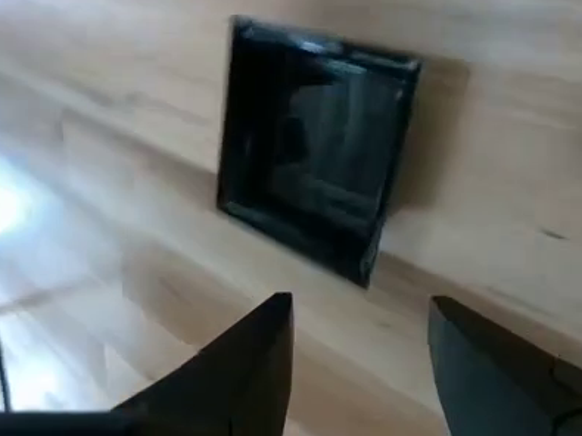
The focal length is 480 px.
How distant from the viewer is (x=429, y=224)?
0.134 meters

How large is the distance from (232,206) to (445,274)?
81mm

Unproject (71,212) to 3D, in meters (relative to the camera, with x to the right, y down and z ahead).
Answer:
(-0.124, -0.003, 0.280)

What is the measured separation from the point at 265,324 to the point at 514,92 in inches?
3.17

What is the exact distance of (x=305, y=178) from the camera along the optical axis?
0.503ft

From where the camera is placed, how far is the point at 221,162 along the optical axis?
0.576 ft

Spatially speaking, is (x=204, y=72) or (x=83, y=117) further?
(x=83, y=117)

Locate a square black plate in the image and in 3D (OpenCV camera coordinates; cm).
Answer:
(316, 143), at (0.8, -2.3, 14.8)

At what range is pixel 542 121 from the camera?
0.357ft

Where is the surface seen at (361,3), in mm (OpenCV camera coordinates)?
(20, -59, 133)

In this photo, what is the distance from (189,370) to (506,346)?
0.051 meters

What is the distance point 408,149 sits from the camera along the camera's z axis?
13.3 centimetres

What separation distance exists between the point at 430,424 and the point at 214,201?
0.376 ft

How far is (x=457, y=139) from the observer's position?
0.124 meters

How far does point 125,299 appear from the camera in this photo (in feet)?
0.857

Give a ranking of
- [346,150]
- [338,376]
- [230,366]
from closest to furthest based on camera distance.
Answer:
[230,366] → [346,150] → [338,376]

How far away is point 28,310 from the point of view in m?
0.367

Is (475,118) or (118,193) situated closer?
(475,118)
